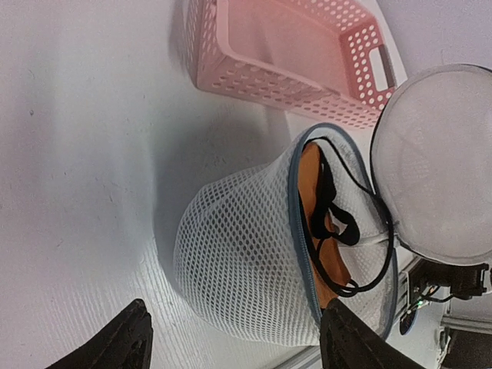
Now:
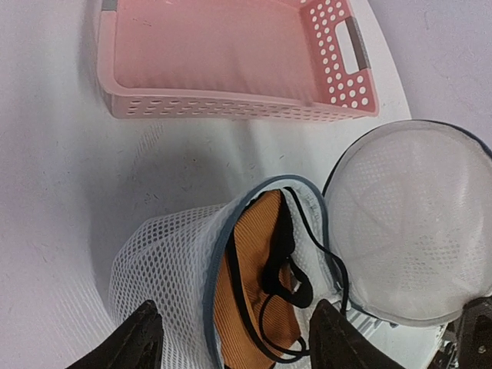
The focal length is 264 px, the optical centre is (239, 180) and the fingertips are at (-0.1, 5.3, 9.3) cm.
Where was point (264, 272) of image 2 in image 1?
[313, 219]
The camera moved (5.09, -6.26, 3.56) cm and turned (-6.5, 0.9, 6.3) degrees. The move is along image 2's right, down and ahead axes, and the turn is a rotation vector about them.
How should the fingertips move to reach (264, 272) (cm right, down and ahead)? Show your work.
Same point in image 1: (313, 219)
Lens distortion: small
With the camera's turn undone = (313, 219) rotated by (6.5, -0.9, -6.3) degrees = (310, 181)
Shift in y = 181 − 272 = -91 px
Pixels from centre = 181 − 180 = 1 px
Depth = (focal length × move down − pixels from centre × move ahead) ÷ shift = (264 × (-6.26) − 1 × 3.56) ÷ (-91) = (-1652.64 − 3.56) ÷ (-91) = -1656.2 ÷ (-91) = 18.2 cm
Right of the camera ≈ 1.8 cm
Down from the camera ≈ 6.6 cm
From the fingertips = (right, down, depth) − fingertips = (1.8, 6.6, 18.2) − (-0.1, 5.3, 9.3) = (1.9, 1.3, 8.9) cm
Between the fingers? no
